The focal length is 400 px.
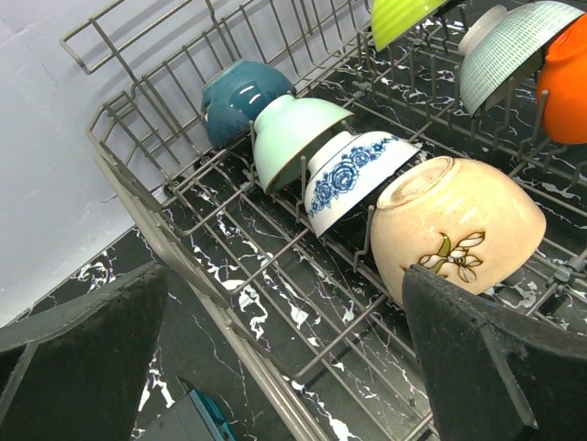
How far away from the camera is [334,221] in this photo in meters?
0.316

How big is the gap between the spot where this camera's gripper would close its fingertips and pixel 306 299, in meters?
0.240

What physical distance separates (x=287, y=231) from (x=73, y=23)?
30.2 centimetres

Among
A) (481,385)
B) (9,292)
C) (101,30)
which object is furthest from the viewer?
(9,292)

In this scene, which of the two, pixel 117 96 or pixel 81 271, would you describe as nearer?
pixel 117 96

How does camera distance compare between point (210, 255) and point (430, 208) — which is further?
point (210, 255)

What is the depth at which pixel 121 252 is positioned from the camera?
1.636 feet

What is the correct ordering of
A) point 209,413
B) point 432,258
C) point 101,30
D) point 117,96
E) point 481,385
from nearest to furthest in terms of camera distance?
point 481,385
point 432,258
point 209,413
point 101,30
point 117,96

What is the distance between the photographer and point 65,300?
0.479 m

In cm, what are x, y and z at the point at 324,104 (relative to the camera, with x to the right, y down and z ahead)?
(3.0, -11.3, 38.7)

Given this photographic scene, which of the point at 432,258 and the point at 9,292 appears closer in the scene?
the point at 432,258

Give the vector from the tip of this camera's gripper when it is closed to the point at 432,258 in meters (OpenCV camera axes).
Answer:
(0.088, 0.004, 0.090)

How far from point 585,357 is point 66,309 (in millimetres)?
108

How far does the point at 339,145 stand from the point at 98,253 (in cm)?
35.7

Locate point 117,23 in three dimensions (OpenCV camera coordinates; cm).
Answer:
(-18.4, -20.6, 41.2)

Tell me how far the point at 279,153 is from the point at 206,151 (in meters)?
0.202

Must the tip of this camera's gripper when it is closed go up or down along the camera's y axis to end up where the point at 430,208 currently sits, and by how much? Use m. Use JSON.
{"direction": "up", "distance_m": 0.027}

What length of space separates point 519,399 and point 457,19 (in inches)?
24.76

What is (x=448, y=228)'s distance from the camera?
236 mm

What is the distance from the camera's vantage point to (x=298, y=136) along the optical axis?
361mm

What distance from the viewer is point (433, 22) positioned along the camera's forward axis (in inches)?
23.01

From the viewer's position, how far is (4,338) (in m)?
0.077

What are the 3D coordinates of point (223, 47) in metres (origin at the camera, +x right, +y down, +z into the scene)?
(-0.087, -0.213, 0.489)

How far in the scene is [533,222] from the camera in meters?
0.241

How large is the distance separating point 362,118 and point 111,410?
47.1 centimetres

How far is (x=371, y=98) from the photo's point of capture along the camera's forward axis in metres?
0.531

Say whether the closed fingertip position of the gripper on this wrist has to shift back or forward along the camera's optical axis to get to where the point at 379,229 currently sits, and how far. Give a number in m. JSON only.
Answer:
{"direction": "forward", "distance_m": 0.125}
